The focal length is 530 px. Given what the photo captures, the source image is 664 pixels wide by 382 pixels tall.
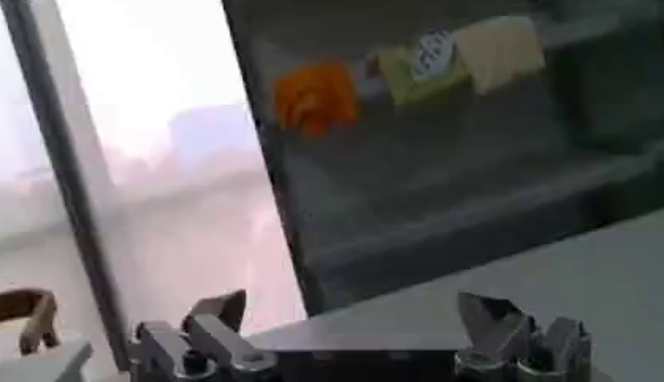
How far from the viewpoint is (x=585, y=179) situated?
1.273m

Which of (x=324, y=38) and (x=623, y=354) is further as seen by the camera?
(x=324, y=38)

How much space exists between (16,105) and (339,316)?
152.9 centimetres

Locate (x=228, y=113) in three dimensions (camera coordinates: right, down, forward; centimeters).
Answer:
(-34.3, -25.8, 172.3)

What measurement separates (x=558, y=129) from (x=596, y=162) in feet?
0.963

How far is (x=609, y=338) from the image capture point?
18.61 inches

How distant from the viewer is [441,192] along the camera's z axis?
148.4cm

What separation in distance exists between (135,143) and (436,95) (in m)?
1.041

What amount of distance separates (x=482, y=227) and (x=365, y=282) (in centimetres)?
39.8

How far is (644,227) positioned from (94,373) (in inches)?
70.32

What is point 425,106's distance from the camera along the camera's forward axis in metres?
1.589

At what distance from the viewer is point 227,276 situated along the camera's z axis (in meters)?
1.803

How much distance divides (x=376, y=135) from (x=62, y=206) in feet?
3.555

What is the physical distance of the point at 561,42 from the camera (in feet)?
4.085

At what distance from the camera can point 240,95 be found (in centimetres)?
171.3

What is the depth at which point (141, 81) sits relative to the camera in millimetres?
1695

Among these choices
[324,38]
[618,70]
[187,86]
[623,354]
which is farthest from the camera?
[187,86]

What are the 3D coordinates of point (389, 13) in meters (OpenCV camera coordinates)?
(0.171, -0.536, 1.566)

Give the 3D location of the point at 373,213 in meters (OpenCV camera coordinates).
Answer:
(0.112, 0.060, 1.445)

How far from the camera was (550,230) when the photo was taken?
5.428 feet

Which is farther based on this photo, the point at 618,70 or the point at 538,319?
the point at 618,70

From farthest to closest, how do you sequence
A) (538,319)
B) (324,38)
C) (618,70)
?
(324,38)
(618,70)
(538,319)

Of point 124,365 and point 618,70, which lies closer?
point 618,70
